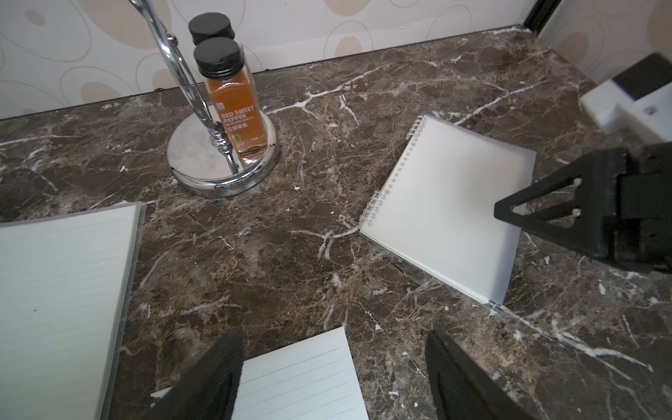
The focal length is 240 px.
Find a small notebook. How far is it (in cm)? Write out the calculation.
Position in the image: (428, 216)
Opposite edges: (384, 185), (520, 231)
Size in the image = √((520 − 384)² + (231 − 185)²) = 144 px
Real size ≈ 16.6 cm
Depth = focal length × real size / size in the image = 240 × 16.6 / 144 = 27.7 cm
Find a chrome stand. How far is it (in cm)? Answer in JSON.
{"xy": [204, 161], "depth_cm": 29.5}
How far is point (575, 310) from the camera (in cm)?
23.8
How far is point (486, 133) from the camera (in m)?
0.349
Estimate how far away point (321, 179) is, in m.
0.310
